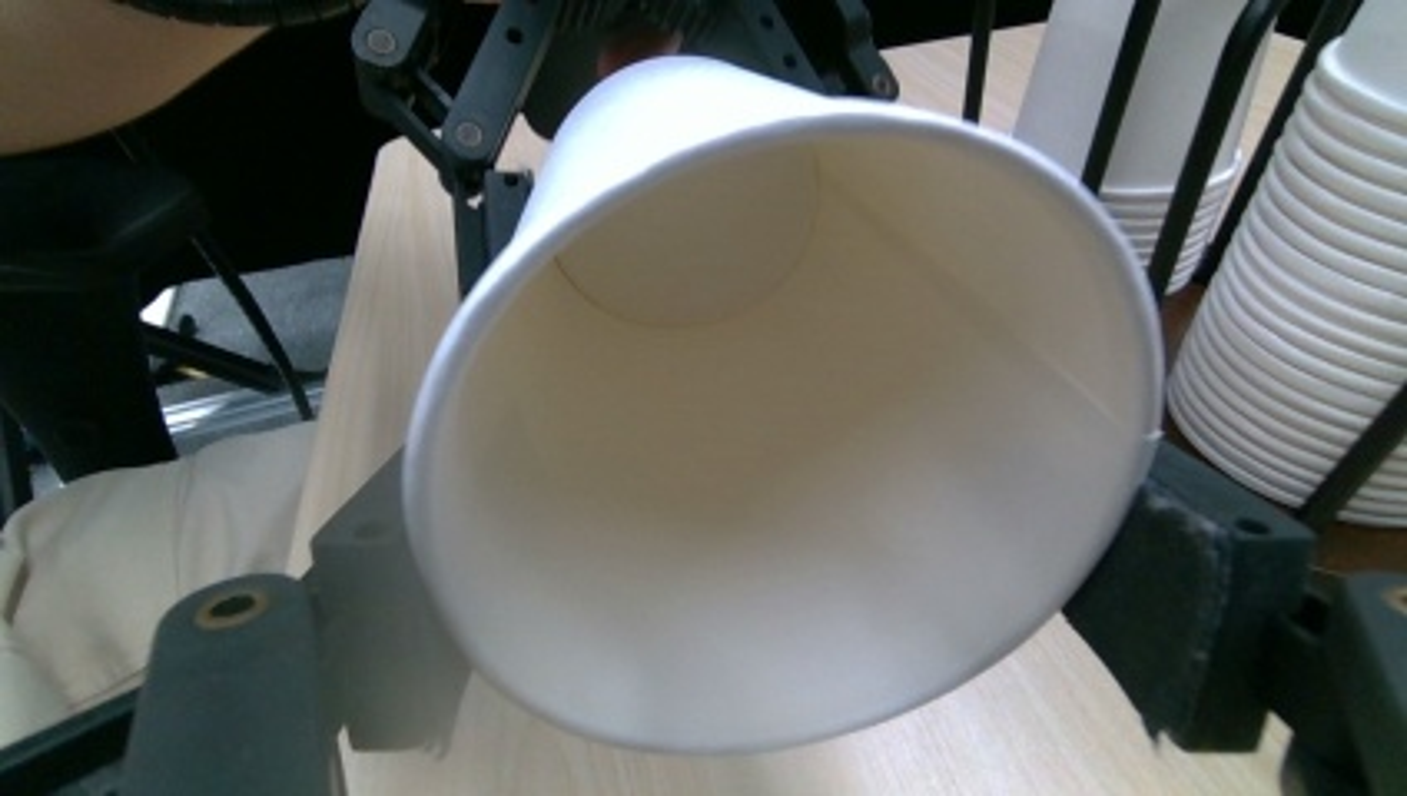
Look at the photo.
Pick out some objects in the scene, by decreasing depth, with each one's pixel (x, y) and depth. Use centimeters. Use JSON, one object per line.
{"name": "black chair", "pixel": [77, 233], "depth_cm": 31.0}
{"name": "beige cushion", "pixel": [91, 568], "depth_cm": 29.1}

